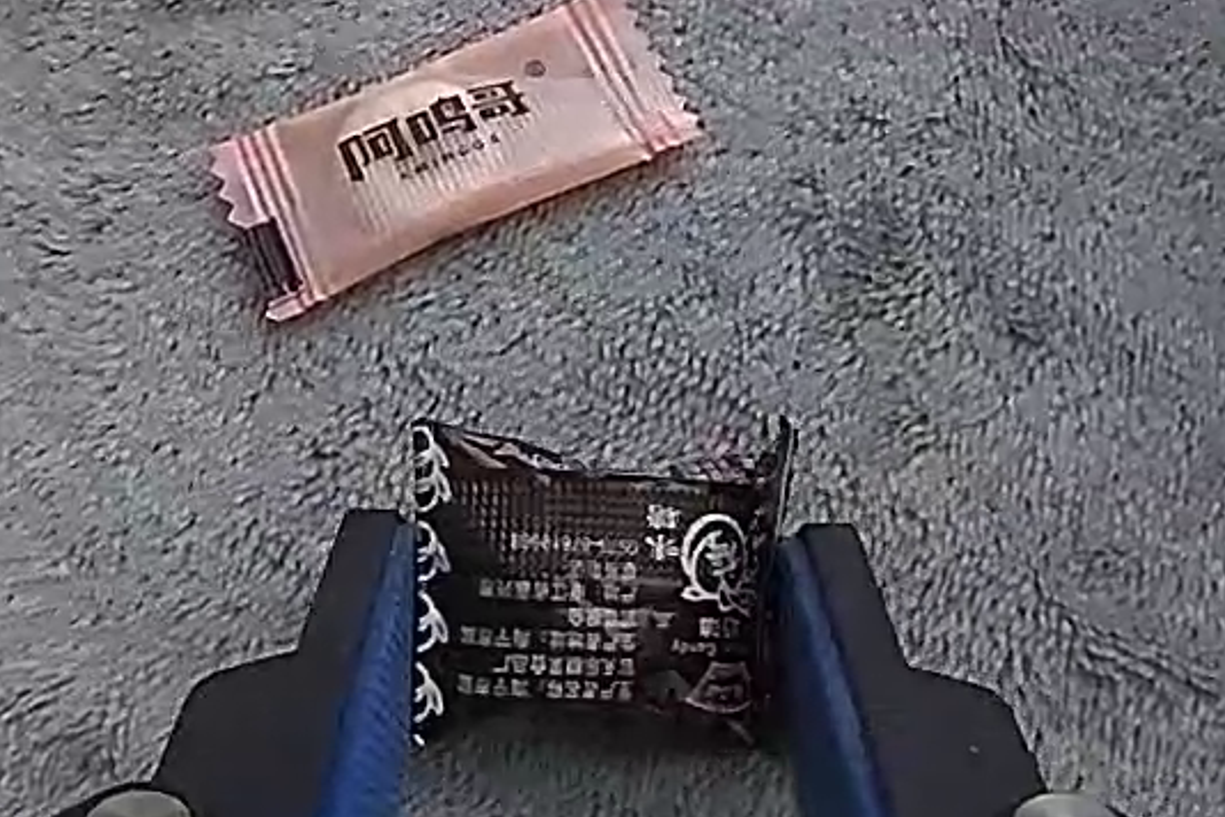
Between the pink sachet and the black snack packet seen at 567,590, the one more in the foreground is the black snack packet.
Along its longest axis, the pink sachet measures 4.7 centimetres.
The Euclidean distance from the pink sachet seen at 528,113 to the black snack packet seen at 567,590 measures 5.1 centimetres.
